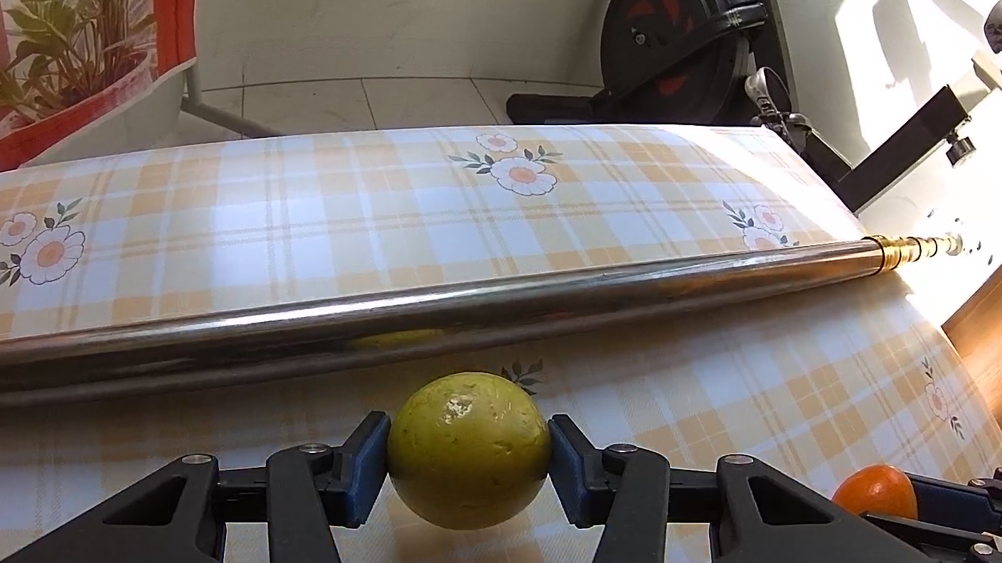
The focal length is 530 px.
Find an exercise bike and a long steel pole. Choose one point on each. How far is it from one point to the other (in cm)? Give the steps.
Exercise bike: pixel (697, 32), depth ~ 87.3 cm
Long steel pole: pixel (363, 327), depth ~ 18.7 cm
Difference across the image ~ 72.0 cm
Depth difference = 87.3 - 18.7 = 68.6 cm
Straight-line distance = sqrt(difference across the image**2 + depth difference**2) = sqrt(72.0**2 + 68.6**2) = 99.4 cm
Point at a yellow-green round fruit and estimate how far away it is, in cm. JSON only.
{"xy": [469, 451], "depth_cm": 11.8}
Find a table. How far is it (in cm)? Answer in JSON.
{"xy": [277, 217], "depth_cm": 24.7}
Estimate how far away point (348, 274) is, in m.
0.232
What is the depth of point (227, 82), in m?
1.096
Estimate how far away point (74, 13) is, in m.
0.549
